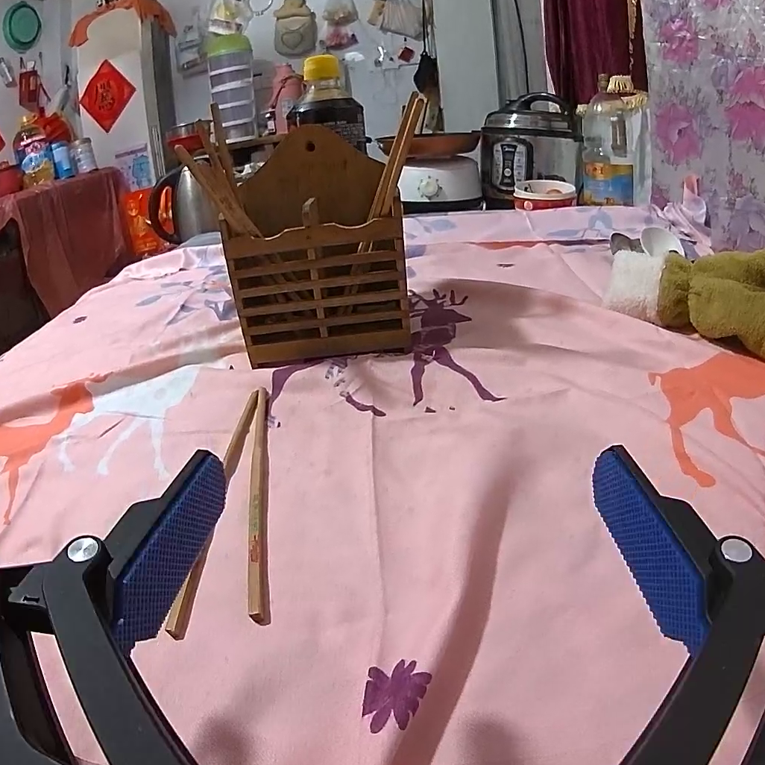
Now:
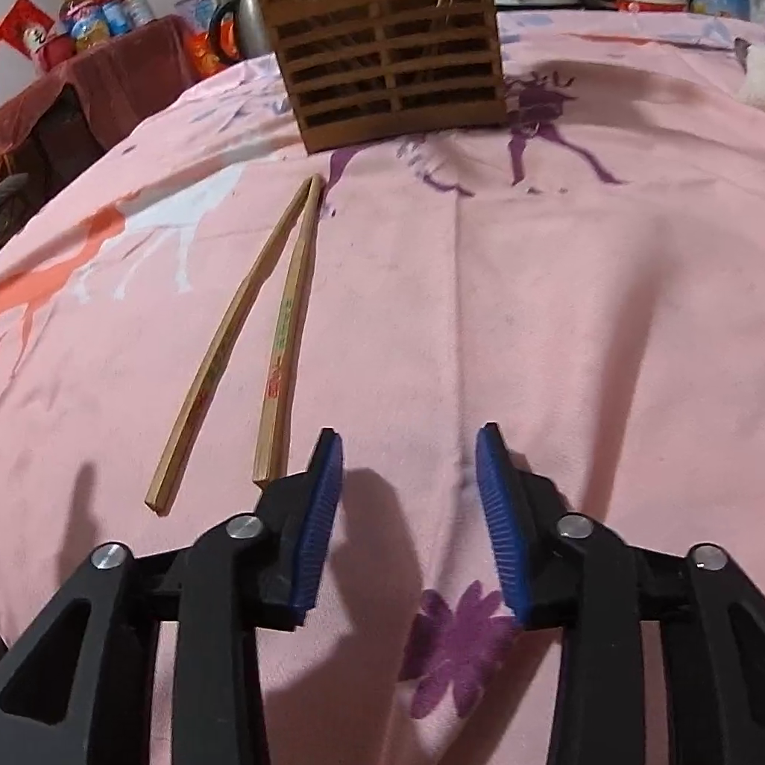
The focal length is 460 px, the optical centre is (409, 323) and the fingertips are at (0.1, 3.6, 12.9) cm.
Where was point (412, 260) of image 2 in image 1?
[342, 468]
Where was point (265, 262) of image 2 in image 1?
[230, 462]
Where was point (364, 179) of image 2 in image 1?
[300, 396]
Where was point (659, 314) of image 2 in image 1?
[514, 499]
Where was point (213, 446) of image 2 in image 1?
[212, 594]
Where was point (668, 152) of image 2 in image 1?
[536, 366]
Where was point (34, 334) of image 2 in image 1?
[22, 489]
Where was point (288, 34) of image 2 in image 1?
[242, 267]
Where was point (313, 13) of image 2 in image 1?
[264, 251]
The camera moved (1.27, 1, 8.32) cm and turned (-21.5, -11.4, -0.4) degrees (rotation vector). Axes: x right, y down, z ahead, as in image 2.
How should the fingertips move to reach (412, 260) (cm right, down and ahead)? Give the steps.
Match in image 1: (342, 468)
Lens distortion: too large to triangulate
Depth by eye ≈ 19.5 cm
Right of the camera = (x - centre x) × depth / focal length = (412 - 409) × 19.5 / 460 = 0.1 cm
Down from the camera = (y - centre y) × depth / focal length = (260 - 323) × 19.5 / 460 = -2.7 cm
From the fingertips = (right, down, depth) - fingertips = (0.1, -2.7, 19.5) - (0.1, 3.6, 12.9) = (0.0, -6.3, 6.6) cm
Would closing now pinch that exact spot? no
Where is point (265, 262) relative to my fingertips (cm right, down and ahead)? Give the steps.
Match in image 1: (230, 462)
Lens distortion: too large to triangulate
Depth by eye ≈ 21.9 cm
Right of the camera ≈ -7.2 cm
Down from the camera ≈ -3.0 cm
From the fingertips = (right, down, depth) - fingertips = (-7.2, -3.0, 21.9) - (0.1, 3.6, 12.9) = (-7.3, -6.6, 9.0) cm
Would closing now pinch that exact spot? no
